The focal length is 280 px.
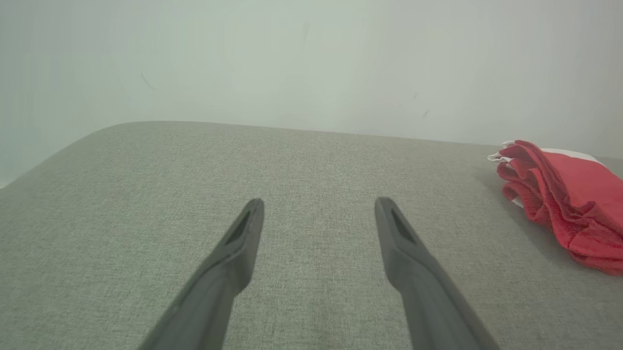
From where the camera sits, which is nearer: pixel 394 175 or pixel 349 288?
pixel 349 288

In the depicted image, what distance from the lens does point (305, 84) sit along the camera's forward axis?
1.912 ft

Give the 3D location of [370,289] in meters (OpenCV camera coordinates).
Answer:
(0.042, 0.081, 0.190)

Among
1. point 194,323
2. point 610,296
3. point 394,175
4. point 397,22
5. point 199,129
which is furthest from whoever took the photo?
point 397,22

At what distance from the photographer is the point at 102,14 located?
523mm

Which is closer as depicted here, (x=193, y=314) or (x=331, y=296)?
(x=193, y=314)

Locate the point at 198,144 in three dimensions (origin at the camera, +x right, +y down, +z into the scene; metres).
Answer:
(-0.148, -0.039, 0.370)

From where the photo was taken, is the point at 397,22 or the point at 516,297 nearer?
the point at 516,297

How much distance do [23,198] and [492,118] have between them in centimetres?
78.2

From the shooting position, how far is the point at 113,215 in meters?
0.242

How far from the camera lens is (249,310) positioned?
0.174 metres

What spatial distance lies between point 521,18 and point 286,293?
0.648 meters

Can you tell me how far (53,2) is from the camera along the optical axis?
1.679ft

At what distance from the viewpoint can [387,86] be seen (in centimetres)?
58.1

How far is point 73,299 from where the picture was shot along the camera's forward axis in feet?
0.572

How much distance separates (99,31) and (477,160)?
698 mm

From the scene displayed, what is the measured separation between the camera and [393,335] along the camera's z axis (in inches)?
6.49

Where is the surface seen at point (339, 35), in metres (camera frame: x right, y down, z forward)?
(0.053, -0.264, 0.541)

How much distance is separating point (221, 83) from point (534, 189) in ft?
1.807

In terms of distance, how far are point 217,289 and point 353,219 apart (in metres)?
0.188

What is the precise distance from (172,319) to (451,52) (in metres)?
0.637

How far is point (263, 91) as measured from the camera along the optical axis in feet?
1.935

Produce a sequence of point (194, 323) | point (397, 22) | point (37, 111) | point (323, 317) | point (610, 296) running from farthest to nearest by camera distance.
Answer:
point (37, 111), point (397, 22), point (610, 296), point (323, 317), point (194, 323)
